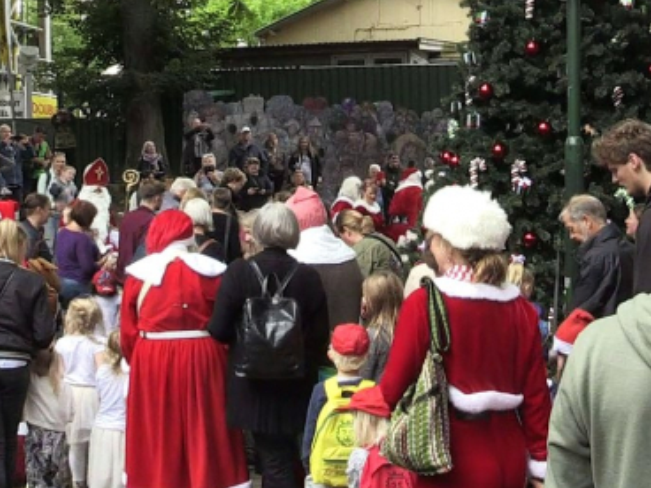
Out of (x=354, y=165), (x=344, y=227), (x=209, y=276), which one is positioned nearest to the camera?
(x=209, y=276)

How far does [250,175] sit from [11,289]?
12.5 m

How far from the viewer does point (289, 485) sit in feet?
20.4

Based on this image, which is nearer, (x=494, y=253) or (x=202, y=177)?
(x=494, y=253)

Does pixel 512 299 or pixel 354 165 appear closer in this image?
pixel 512 299

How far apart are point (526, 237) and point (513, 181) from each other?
18.4 inches

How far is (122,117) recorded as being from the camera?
24.1m

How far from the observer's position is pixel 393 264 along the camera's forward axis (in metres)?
8.30

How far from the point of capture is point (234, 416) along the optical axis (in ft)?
20.5

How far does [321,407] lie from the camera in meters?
5.68

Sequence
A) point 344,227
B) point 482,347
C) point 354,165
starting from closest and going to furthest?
point 482,347 → point 344,227 → point 354,165

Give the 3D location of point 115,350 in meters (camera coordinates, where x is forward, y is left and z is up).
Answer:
(7.22, 1.34, -0.69)

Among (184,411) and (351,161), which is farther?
(351,161)

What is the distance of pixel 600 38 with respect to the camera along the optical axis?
8.67 metres

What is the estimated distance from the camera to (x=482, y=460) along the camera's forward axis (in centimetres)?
429

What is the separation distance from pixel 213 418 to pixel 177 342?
50 cm

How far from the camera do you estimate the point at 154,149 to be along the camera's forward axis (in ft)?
69.9

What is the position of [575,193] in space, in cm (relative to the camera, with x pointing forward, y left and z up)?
(684, -157, 32)

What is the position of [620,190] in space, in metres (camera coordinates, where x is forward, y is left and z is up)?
(8.55, -2.32, 0.43)

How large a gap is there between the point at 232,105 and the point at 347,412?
20306 millimetres

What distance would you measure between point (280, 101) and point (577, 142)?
18863 mm

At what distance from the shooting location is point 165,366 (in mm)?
6449

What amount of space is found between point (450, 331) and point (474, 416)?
1.16 feet
